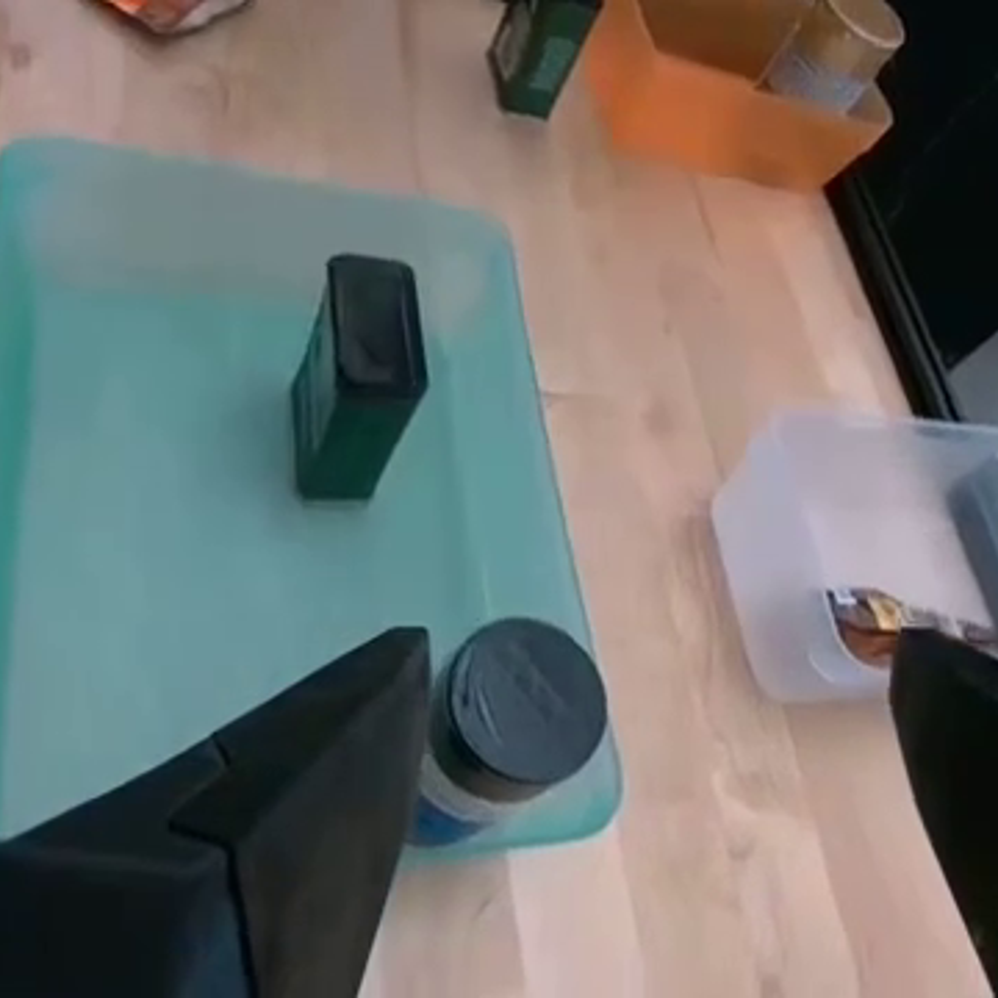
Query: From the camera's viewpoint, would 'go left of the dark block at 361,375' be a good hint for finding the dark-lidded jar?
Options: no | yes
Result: no
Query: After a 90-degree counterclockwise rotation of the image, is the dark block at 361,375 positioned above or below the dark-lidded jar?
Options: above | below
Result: below
